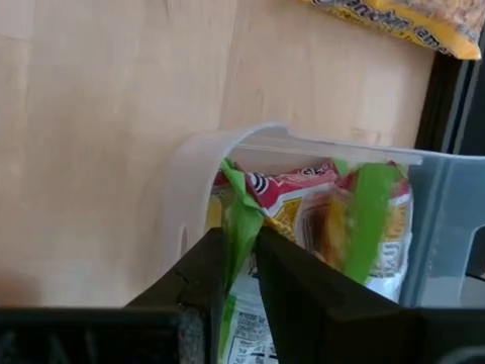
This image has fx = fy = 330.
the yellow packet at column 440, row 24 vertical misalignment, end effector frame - up by 76 mm
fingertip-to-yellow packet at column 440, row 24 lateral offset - right by 124 mm
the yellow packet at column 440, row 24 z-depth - 187 mm
